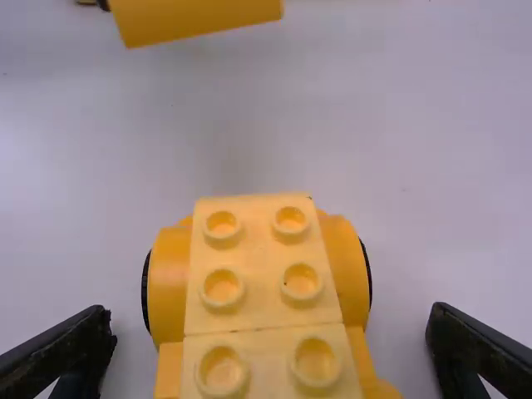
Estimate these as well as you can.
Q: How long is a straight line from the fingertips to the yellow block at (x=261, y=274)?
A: 3.1 cm.
